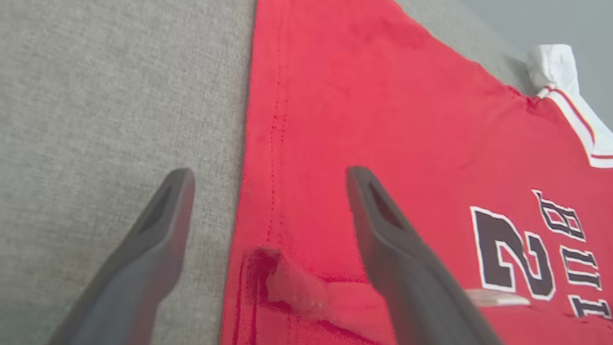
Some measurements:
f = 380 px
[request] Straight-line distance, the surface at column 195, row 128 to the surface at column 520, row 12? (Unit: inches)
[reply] A straight line from the surface at column 195, row 128 to the surface at column 520, row 12 would be 28.8 in long.
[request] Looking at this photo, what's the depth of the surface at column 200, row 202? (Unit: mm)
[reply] From the lens, the surface at column 200, row 202 is about 127 mm away.
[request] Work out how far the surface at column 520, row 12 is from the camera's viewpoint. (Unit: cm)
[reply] From where the picture was taken, the surface at column 520, row 12 is about 67.7 cm away.
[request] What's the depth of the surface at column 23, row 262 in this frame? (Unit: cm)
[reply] The z-distance from the camera to the surface at column 23, row 262 is 9.4 cm.
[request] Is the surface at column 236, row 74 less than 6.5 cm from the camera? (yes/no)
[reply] no
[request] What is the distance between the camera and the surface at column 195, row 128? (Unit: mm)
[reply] The range from the camera to the surface at column 195, row 128 is 133 mm.
